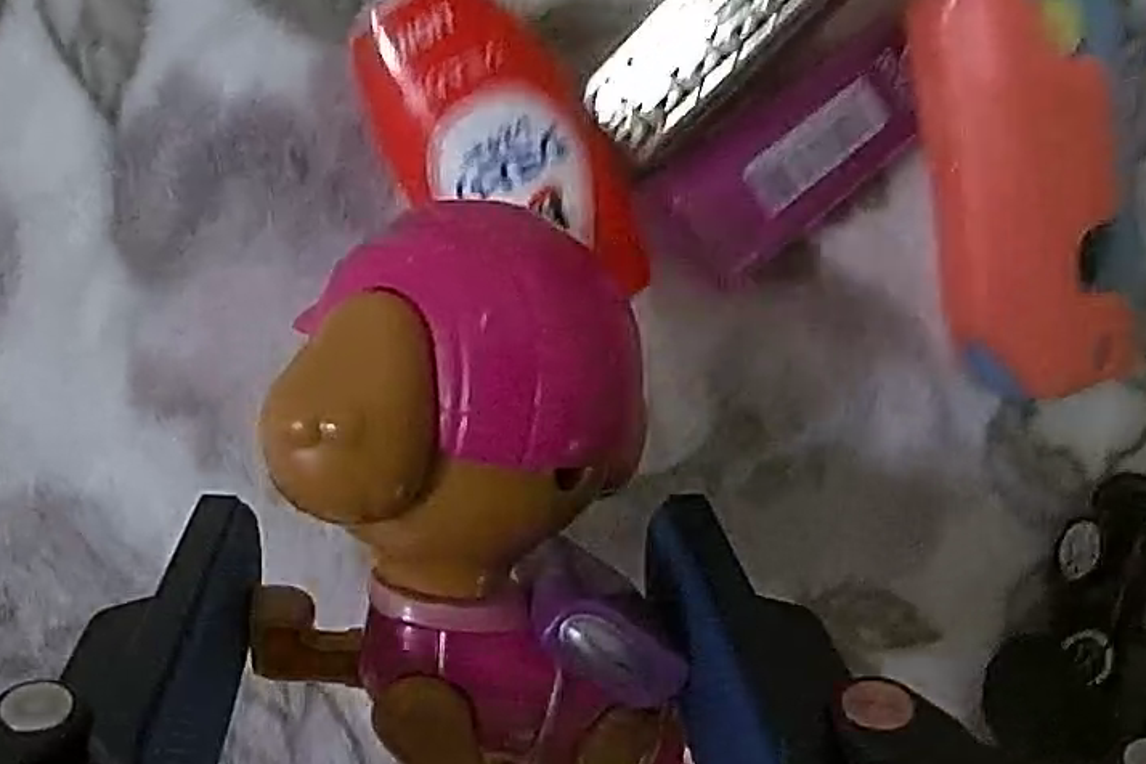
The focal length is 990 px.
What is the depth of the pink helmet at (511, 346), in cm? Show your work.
True size ≈ 3.4 cm
Edges: (381, 235), (640, 456)
Size in pixels = √((640 − 381)² + (456 − 235)²) = 340 px
Distance from the camera = focal length × true size / size in pixels = 990 × 3.4 / 340 = 9.9 cm
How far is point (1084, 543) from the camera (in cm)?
13.6
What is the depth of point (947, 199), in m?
0.131
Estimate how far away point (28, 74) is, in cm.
14.4
